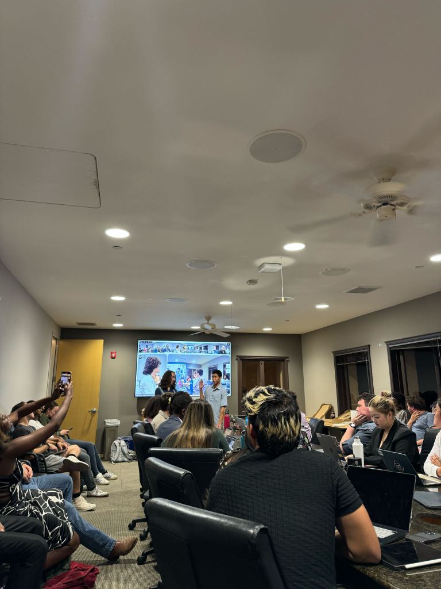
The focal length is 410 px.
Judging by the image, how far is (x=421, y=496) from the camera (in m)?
2.05

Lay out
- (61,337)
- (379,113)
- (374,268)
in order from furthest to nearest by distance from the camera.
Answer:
1. (61,337)
2. (374,268)
3. (379,113)

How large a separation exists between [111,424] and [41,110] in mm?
7827

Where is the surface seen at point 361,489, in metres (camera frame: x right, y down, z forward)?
(0.57, 0.79, 1.65)

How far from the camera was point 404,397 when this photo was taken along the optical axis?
20.0 ft

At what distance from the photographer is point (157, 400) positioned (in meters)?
5.52

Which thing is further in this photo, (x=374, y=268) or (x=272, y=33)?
(x=374, y=268)

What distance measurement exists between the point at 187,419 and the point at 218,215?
1.61 meters

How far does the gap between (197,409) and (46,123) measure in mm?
2100

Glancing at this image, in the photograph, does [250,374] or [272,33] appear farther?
[250,374]

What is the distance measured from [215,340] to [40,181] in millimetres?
7179

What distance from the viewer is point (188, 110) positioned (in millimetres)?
2076

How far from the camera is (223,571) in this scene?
847mm

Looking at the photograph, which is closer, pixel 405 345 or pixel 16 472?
pixel 16 472

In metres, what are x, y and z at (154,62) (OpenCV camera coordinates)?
(-0.29, -1.01, 1.77)

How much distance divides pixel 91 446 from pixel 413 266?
4999 millimetres

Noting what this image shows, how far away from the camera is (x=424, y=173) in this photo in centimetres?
267

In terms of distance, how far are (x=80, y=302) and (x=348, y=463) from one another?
16.6 ft

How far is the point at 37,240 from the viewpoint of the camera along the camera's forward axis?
12.5 ft

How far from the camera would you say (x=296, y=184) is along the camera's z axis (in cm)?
281

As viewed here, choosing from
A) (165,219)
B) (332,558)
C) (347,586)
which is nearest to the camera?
(332,558)

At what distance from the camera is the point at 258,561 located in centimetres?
77

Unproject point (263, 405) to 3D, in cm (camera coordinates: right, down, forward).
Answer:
(15, 38, 139)
